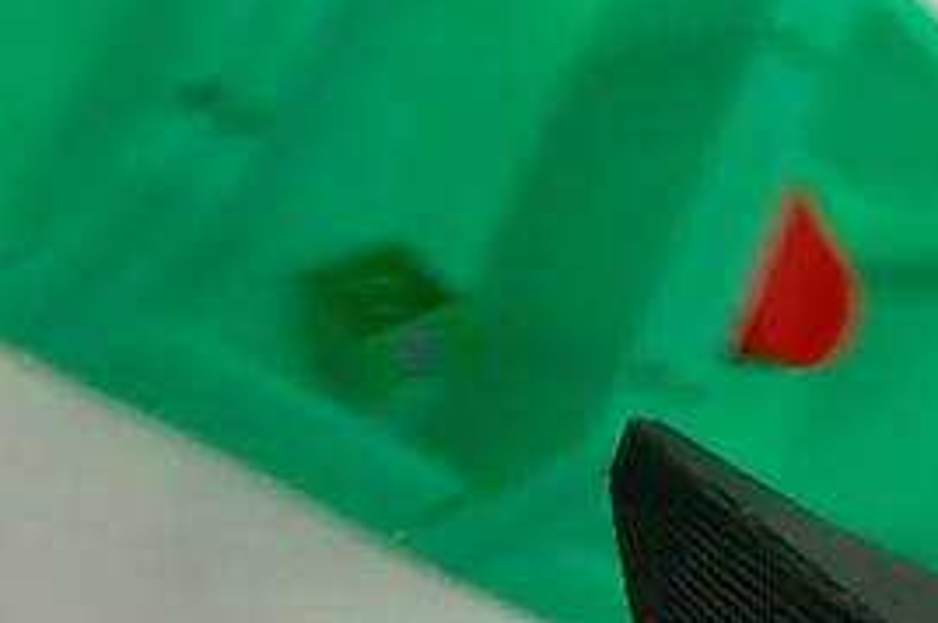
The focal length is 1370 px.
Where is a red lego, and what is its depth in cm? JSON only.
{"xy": [789, 288], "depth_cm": 37.7}
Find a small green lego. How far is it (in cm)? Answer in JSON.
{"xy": [383, 313], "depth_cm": 33.5}
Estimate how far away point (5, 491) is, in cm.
32.6
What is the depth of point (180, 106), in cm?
26.1
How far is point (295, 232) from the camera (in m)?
0.35
